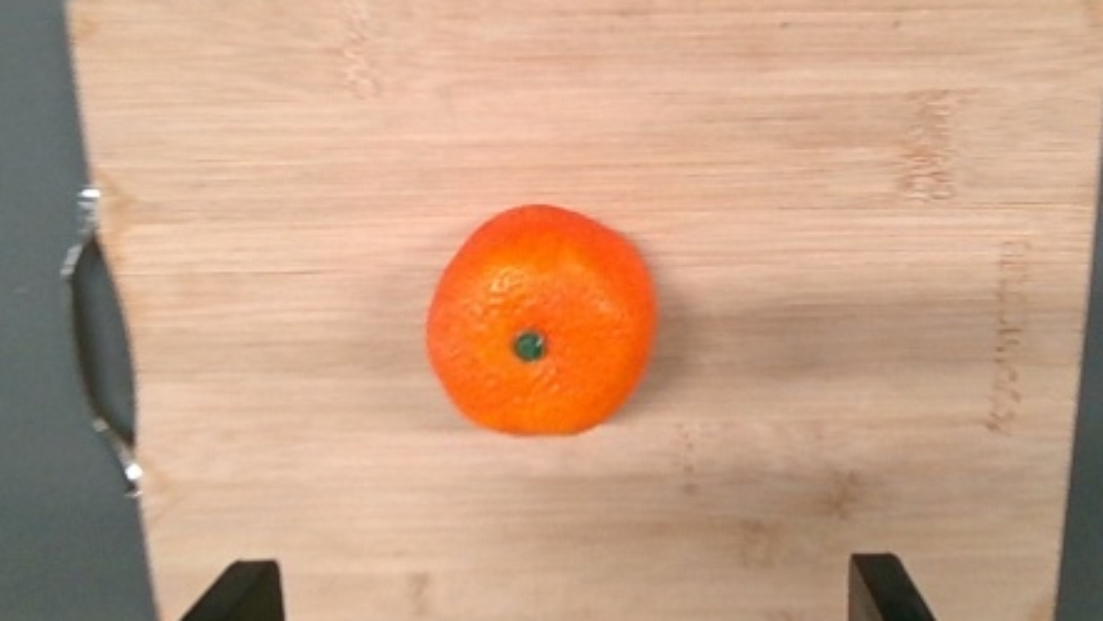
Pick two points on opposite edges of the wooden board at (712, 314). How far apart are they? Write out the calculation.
Actual size ~ 32.6 cm
Endpoints: (128, 325), (1084, 308)
Size in the image = sqrt((1084 - 128)**2 + (325 - 308)**2) = 956 px
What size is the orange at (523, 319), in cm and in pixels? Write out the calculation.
Actual size ~ 6.6 cm
Endpoints: (427, 319), (655, 319)
Size in the image = 655 - 427 = 228 px
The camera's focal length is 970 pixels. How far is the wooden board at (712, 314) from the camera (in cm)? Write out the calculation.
Distance = focal length * actual size / size in the image = 970 * 32.6 / 956 = 33.1 cm
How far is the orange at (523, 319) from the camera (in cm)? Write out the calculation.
Distance = focal length * actual size / size in the image = 970 * 6.6 / 228 = 28.1 cm
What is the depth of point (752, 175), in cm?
31.6
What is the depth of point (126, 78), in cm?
30.9
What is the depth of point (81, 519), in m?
0.36
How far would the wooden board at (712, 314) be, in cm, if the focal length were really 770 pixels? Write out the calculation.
Distance = focal length * actual size / size in the image = 770 * 32.6 / 956 = 26.3 cm
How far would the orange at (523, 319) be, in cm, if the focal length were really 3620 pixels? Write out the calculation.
Distance = focal length * actual size / size in the image = 3620 * 6.6 / 228 = 104.8 cm
